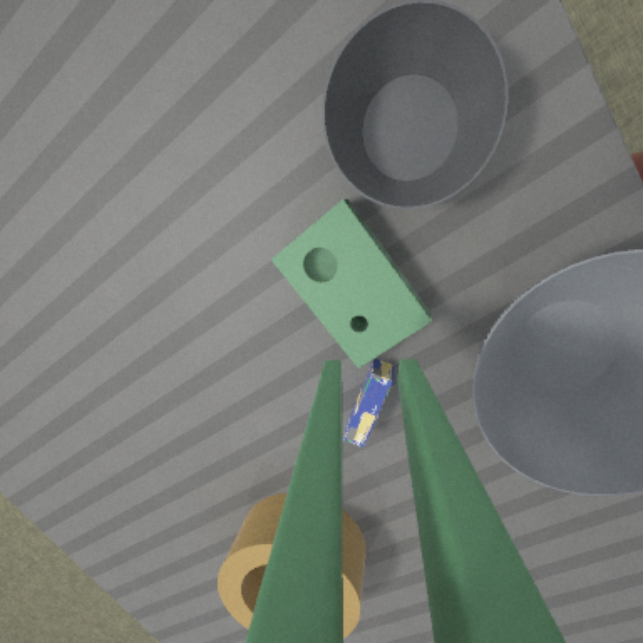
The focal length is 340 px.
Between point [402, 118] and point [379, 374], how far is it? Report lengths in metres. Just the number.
0.152

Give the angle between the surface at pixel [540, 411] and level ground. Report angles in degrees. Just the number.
50

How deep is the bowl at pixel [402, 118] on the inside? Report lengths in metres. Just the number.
0.037

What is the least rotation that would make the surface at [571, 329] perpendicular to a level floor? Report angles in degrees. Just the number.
90

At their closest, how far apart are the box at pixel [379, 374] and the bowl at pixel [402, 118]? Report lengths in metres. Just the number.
0.104

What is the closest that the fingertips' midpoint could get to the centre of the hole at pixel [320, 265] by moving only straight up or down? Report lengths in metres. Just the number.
0.049

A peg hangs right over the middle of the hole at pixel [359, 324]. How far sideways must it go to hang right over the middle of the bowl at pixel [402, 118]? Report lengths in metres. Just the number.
0.113

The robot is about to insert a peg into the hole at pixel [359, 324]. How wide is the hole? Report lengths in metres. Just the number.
0.011

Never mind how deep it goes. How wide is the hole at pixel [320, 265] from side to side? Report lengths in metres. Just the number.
0.021

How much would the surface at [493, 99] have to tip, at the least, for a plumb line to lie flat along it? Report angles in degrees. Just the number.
16

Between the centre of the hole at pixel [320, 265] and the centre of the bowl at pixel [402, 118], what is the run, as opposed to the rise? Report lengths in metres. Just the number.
0.089

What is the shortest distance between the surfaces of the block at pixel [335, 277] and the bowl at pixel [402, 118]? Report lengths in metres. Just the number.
0.012

